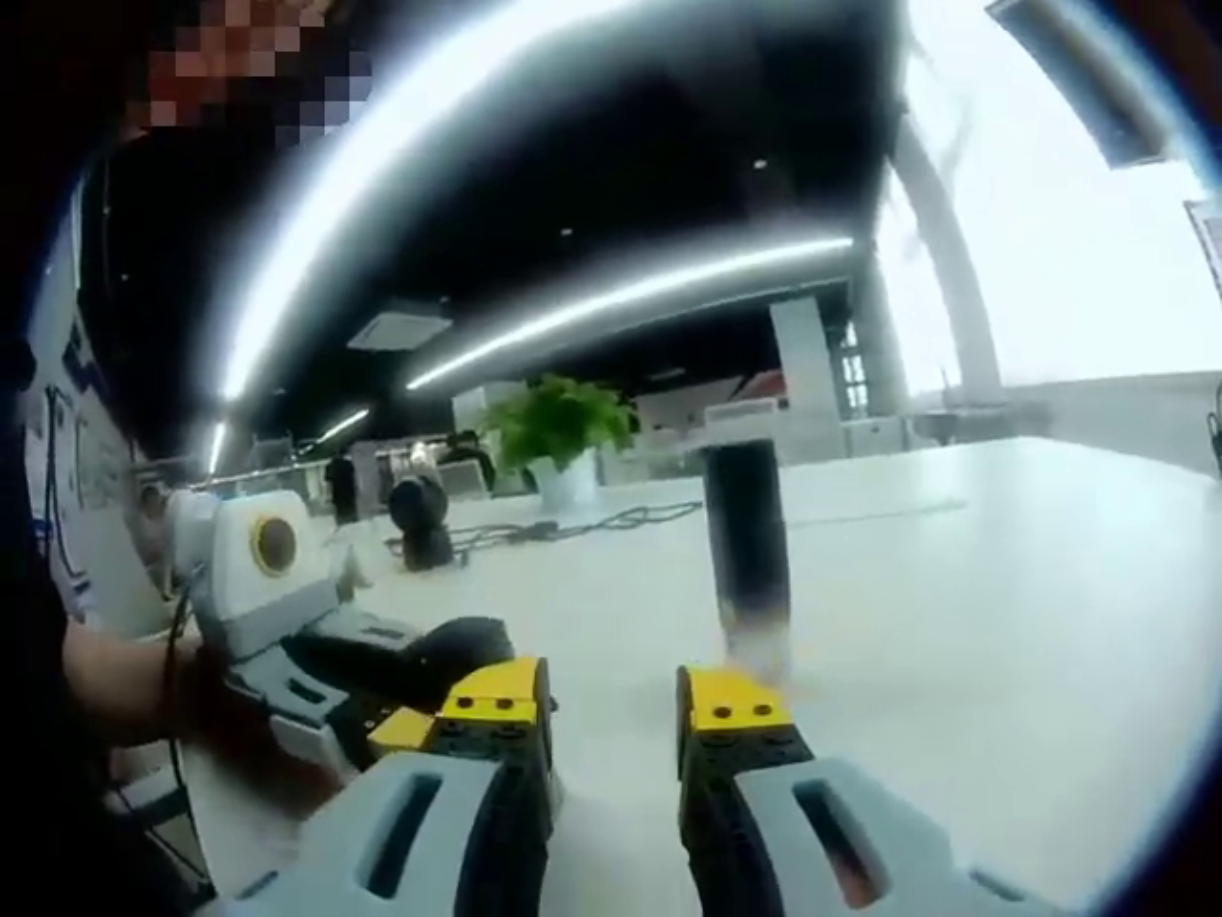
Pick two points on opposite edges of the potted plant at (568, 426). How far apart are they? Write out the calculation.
Actual size: about 25.8 cm
Opposite edges: (525, 469), (608, 389)
Apparent size = sqrt((608 - 525)^2 + (469 - 389)^2) = 115 px
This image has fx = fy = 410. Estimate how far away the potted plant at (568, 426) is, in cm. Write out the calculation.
Distance from the camera = focal length * actual size / apparent size = 410 * 25.8 / 115 = 92.0 cm
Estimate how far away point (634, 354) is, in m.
4.895
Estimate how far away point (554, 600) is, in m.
0.355
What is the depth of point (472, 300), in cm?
336.9
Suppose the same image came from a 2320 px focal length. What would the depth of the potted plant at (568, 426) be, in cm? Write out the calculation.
Distance from the camera = focal length * actual size / apparent size = 2320 * 25.8 / 115 = 520.5 cm
